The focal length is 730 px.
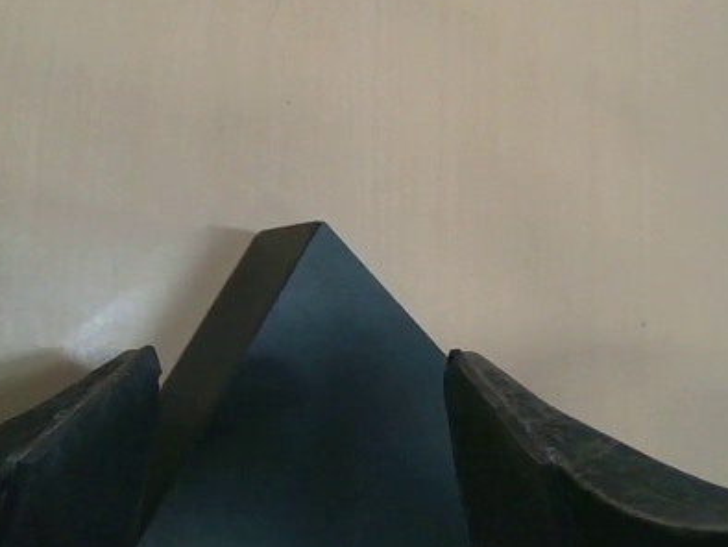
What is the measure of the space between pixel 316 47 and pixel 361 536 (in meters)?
0.13

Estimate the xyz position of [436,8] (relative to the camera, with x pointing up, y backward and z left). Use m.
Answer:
(0.091, -0.250, -0.025)

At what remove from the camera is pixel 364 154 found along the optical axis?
0.22m

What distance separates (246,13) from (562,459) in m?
0.15

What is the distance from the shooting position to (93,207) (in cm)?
15.6

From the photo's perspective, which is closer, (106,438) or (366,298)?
(106,438)

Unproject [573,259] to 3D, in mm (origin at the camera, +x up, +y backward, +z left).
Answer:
(6, -306, -87)

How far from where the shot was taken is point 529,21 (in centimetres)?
29.3

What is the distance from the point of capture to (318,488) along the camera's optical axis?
16.2cm

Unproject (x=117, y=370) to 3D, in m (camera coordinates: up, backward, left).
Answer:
(-0.017, -0.124, 0.043)

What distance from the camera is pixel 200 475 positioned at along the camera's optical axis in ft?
0.46

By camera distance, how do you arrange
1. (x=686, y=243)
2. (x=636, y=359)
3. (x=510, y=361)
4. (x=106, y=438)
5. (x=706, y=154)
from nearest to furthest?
(x=106, y=438) → (x=510, y=361) → (x=636, y=359) → (x=686, y=243) → (x=706, y=154)

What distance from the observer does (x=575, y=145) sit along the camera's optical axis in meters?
0.31

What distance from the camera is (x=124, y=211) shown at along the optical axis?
6.34 inches

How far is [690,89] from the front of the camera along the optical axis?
1.352ft

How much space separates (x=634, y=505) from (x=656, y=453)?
1.013ft

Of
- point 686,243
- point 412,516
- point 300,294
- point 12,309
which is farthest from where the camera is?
point 686,243

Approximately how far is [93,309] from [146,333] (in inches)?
0.55

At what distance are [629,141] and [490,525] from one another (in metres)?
0.28

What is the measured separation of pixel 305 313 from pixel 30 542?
88 mm

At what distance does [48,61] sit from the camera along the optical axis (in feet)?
0.49

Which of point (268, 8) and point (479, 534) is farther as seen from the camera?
point (268, 8)

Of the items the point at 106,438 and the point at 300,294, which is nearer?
the point at 106,438
